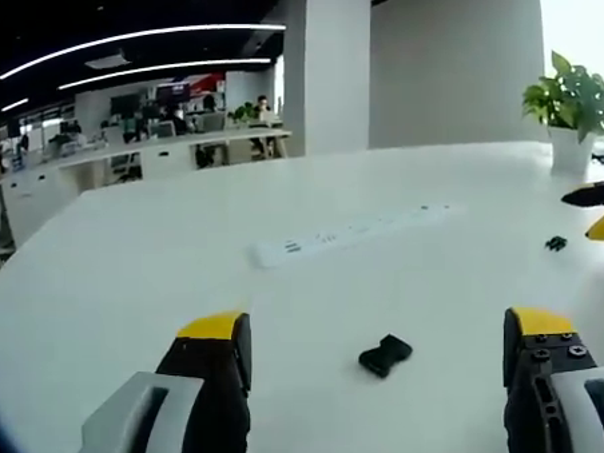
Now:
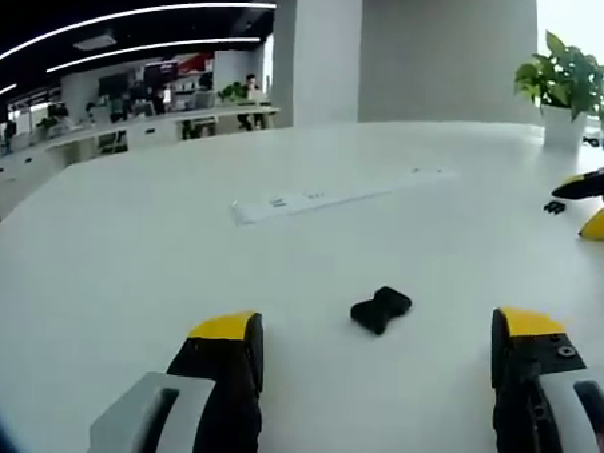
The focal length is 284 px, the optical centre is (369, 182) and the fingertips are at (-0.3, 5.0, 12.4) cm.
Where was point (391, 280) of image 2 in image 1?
[396, 329]
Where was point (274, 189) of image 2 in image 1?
[287, 228]
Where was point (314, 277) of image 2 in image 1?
[325, 324]
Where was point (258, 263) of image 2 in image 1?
[274, 310]
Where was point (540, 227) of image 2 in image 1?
[546, 260]
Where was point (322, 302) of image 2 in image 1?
[330, 347]
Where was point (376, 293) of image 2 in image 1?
[381, 341]
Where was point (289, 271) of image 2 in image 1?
[302, 318]
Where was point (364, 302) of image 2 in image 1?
[370, 350]
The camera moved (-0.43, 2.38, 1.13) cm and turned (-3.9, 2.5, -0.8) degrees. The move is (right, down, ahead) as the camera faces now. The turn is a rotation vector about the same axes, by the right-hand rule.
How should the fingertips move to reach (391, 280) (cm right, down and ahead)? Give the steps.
Same point in image 1: (396, 329)
Lens distortion: too large to triangulate
Estimated depth: about 16.6 cm
Right of the camera: about 1.3 cm
Down from the camera: about 6.0 cm
From the fingertips = (right, down, depth) - fingertips = (1.3, 6.0, 16.6) - (-0.3, 5.0, 12.4) = (1.6, 1.0, 4.2) cm
If I closed now, would that point be between the fingertips? no
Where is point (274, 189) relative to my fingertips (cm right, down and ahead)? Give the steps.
Same point in image 1: (287, 228)
Lens distortion: too large to triangulate
Estimated depth: about 31.1 cm
Right of the camera: about -10.8 cm
Down from the camera: about 0.8 cm
From the fingertips = (right, down, depth) - fingertips = (-10.8, 0.8, 31.1) - (-0.3, 5.0, 12.4) = (-10.5, -4.2, 18.7) cm
If I closed now, would that point be between the fingertips? no
